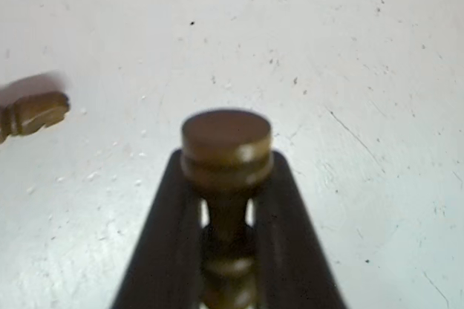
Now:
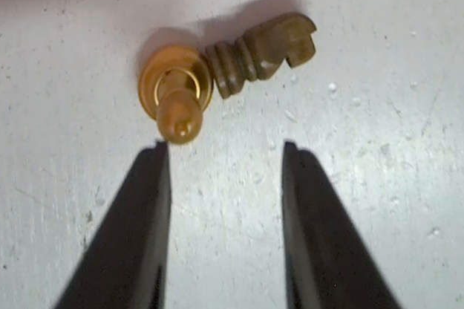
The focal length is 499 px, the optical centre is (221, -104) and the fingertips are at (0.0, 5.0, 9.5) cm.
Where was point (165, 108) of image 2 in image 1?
out of view
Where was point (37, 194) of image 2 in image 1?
out of view
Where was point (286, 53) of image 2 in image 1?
[45, 118]
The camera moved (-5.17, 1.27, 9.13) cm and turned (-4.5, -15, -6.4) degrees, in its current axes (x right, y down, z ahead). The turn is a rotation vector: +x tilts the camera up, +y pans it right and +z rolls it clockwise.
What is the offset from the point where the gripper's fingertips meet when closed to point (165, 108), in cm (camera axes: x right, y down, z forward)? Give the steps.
In image 1: out of view, so can't triangulate
Estimated depth ≈ 16.1 cm
Right of the camera ≈ -1.8 cm
Down from the camera ≈ 6.4 cm
Offset = (right, down, depth) - fingertips = (-1.8, 6.4, 16.1) - (0.0, 5.0, 9.5) = (-1.8, 1.4, 6.6) cm
Is that point where the fingertips would close? no
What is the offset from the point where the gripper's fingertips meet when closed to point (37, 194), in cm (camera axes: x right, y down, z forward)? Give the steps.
In image 1: out of view, so can't triangulate
Estimated depth ≈ 16.6 cm
Right of the camera ≈ -6.1 cm
Down from the camera ≈ 9.3 cm
Offset = (right, down, depth) - fingertips = (-6.1, 9.3, 16.6) - (0.0, 5.0, 9.5) = (-6.1, 4.3, 7.1) cm
Is that point where the fingertips would close? no
